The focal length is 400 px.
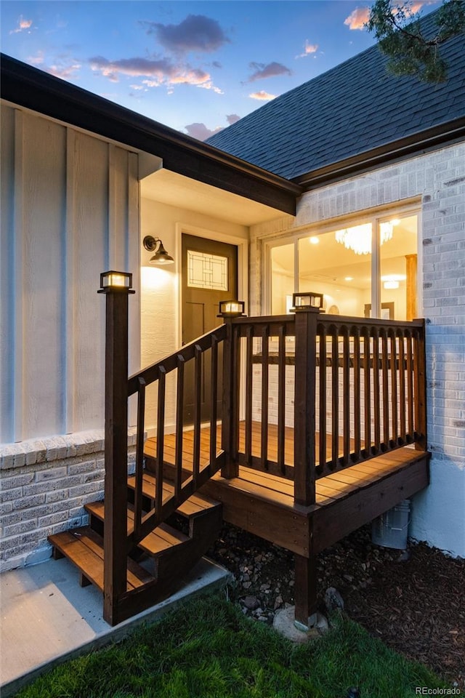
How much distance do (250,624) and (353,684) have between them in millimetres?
587

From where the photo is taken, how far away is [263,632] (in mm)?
2150

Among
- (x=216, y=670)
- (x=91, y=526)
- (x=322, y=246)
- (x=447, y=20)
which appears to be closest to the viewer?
(x=216, y=670)

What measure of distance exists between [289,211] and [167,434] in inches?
105

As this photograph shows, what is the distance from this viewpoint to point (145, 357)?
3965mm

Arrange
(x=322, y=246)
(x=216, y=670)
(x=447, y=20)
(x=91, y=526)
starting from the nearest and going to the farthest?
(x=216, y=670) → (x=447, y=20) → (x=91, y=526) → (x=322, y=246)

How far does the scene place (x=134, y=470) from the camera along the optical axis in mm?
3346

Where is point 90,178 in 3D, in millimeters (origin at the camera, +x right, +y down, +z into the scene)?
(-1082, -1297, 3023)

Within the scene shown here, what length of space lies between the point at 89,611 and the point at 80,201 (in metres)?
2.67

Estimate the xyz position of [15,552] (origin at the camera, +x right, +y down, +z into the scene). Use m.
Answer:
(-1.42, 1.34, 2.60)

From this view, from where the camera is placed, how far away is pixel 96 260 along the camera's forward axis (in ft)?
10.1

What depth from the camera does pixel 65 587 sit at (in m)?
2.35

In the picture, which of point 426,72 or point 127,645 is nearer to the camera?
point 127,645

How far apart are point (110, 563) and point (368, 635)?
4.82ft

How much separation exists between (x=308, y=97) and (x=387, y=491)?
225 inches

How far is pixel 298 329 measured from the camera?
2256 millimetres

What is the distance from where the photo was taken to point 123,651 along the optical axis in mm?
1920

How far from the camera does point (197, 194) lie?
3771 mm

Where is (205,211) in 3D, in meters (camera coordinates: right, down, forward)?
(-0.29, -1.49, 4.29)

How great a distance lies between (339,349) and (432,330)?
121 cm

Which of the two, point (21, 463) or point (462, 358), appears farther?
point (462, 358)

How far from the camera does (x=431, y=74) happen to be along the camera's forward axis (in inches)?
98.3

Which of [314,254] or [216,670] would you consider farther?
[314,254]
